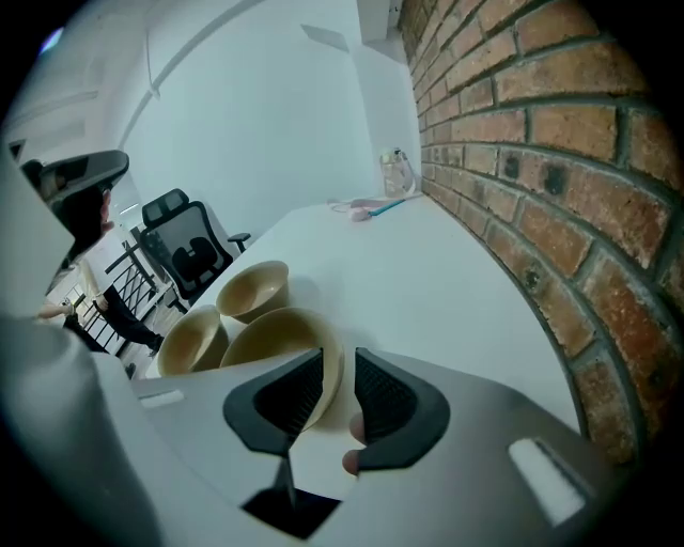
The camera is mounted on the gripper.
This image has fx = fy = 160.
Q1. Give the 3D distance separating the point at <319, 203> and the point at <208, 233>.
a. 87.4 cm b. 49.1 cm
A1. a. 87.4 cm

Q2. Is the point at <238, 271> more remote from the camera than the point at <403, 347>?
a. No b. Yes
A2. b. Yes

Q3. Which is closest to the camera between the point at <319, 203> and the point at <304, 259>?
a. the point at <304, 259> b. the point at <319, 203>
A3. a. the point at <304, 259>

